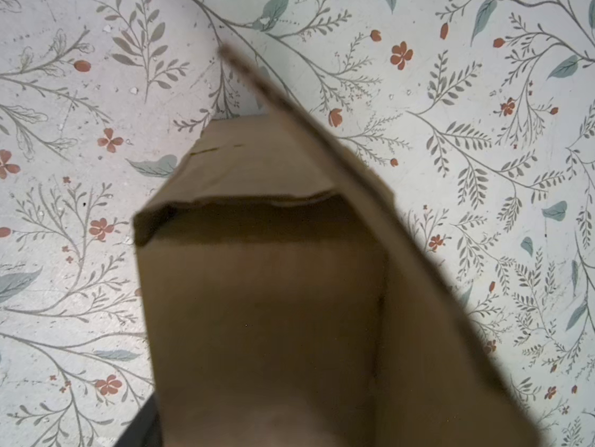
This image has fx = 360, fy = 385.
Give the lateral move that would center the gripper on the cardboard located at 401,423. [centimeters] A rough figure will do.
right by 3 cm

